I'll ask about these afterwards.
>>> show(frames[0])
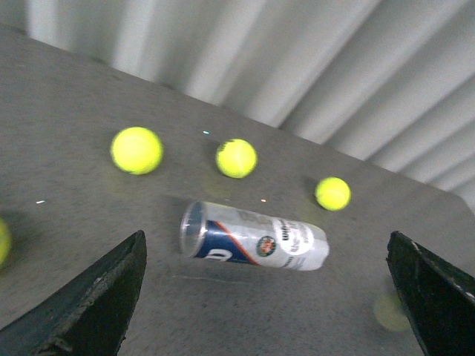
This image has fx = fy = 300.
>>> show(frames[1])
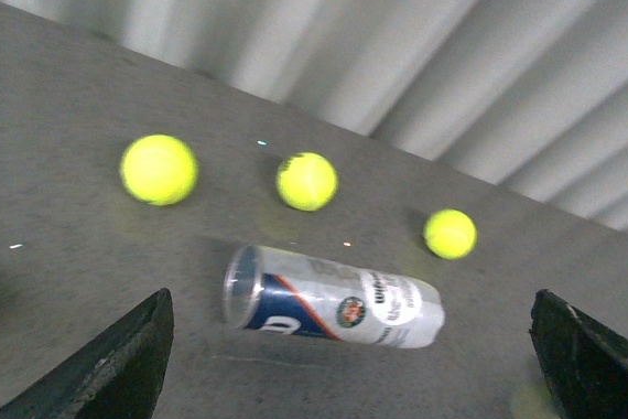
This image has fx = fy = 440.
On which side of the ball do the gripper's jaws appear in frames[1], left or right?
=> right
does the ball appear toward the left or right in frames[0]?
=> left
